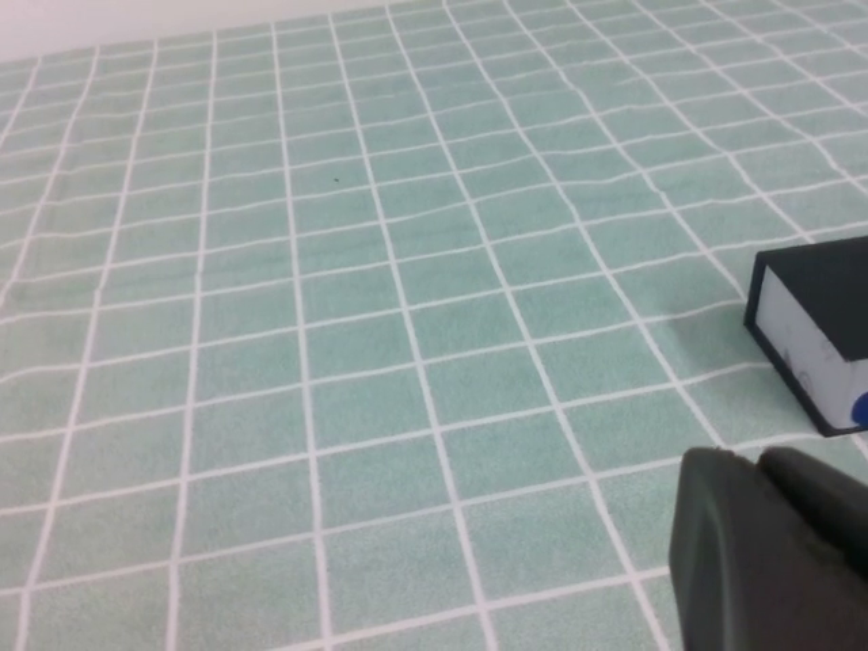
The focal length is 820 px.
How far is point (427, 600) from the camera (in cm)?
25.8
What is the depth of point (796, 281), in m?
0.303
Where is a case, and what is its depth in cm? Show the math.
Location: (813, 327)
Opposite edges: (806, 244), (806, 410)
Size in the image = 410 - 244 = 166 px
Real size ≈ 6.3 cm
Distance from the camera = focal length · real size / size in the image = 820 · 6.3 / 166 = 31.1 cm
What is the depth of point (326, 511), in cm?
28.9
